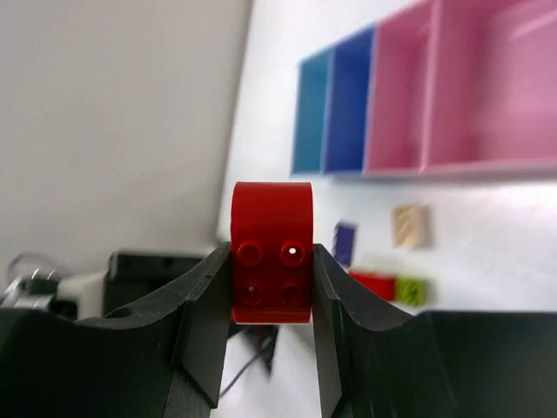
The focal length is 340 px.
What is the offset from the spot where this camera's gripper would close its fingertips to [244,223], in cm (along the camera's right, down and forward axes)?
(-1.0, -1.3, -1.9)

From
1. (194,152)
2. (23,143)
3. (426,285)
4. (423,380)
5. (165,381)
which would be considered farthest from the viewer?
(194,152)

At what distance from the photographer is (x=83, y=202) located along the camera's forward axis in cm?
75.6

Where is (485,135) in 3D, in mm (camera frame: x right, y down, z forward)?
(195, -69, 331)

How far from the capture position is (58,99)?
2.244 ft

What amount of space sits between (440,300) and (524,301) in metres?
0.083

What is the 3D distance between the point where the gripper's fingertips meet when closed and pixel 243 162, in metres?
0.678

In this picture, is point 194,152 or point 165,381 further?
point 194,152

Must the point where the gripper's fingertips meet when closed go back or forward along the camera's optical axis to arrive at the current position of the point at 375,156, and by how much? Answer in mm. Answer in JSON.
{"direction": "forward", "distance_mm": 227}

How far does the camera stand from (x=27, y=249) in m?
0.727

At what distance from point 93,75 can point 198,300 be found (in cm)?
78.1

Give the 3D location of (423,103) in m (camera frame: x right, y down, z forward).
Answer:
(0.159, -0.119, 0.393)

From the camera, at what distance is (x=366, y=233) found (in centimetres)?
46.4

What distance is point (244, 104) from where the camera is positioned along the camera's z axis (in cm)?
81.4

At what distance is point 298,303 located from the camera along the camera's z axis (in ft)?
0.434

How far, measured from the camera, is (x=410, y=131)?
403 millimetres

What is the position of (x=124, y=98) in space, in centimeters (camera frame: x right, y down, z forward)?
(-35.3, -23.6, 74.3)

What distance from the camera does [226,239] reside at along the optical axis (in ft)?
2.875

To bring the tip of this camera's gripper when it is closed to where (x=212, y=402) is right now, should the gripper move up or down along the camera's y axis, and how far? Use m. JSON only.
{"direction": "down", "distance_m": 0.040}

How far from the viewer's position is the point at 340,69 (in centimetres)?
43.9

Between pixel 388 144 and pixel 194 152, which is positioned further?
pixel 194 152

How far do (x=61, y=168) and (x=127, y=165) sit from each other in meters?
0.130

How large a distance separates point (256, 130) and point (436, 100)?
1.623ft

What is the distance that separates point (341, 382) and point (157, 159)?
0.825 m

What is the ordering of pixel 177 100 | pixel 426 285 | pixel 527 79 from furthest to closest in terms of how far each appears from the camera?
pixel 177 100 > pixel 426 285 > pixel 527 79

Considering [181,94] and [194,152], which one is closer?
[181,94]

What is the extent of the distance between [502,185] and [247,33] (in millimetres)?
717
